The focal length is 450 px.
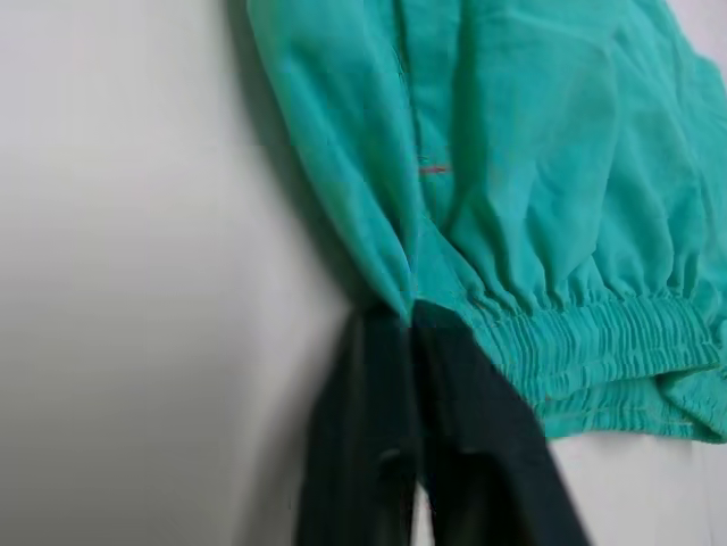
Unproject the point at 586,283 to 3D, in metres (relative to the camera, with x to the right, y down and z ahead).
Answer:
(0.062, 0.003, 0.120)

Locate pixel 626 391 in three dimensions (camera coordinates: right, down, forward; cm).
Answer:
(8.3, 3.7, 13.6)

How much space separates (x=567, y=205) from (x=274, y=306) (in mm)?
77

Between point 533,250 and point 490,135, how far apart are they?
0.103 ft

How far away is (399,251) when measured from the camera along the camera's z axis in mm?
82

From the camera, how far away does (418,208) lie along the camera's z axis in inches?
3.39

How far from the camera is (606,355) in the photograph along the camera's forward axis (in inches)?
4.71

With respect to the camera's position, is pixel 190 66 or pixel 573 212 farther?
pixel 573 212

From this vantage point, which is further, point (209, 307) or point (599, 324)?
point (599, 324)

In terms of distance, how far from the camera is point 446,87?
9.7 centimetres

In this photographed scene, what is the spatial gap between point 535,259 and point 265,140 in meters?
0.07

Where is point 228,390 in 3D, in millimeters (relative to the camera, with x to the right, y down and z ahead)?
(-22, 20, 76)

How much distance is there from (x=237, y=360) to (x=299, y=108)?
4.4 cm

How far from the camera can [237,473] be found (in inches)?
2.95

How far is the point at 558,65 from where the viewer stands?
10.5 cm

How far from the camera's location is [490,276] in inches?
4.04

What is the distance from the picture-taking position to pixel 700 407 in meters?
0.15

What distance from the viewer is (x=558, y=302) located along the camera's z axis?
0.11 meters

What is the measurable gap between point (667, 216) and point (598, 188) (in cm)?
4.0

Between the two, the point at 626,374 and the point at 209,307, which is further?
the point at 626,374

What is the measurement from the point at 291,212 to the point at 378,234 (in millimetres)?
18
